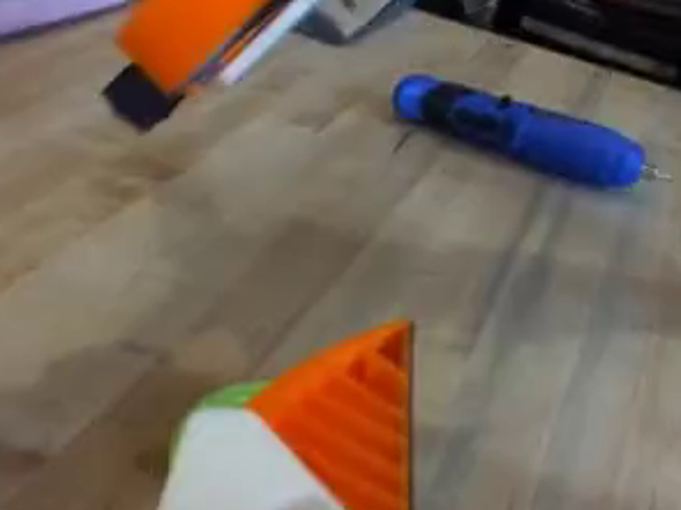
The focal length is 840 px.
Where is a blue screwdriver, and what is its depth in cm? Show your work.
Location: (525, 128)
Endpoints: (391, 93), (660, 177)
Apparent span = √((660 - 391)² + (177 - 93)²) = 282 px
True span ≈ 23.8 cm
Distance from the camera = focal length × true span / apparent span = 840 × 23.8 / 282 = 70.9 cm
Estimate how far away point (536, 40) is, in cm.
174.5
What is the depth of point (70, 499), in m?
0.34
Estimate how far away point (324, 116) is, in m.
0.69
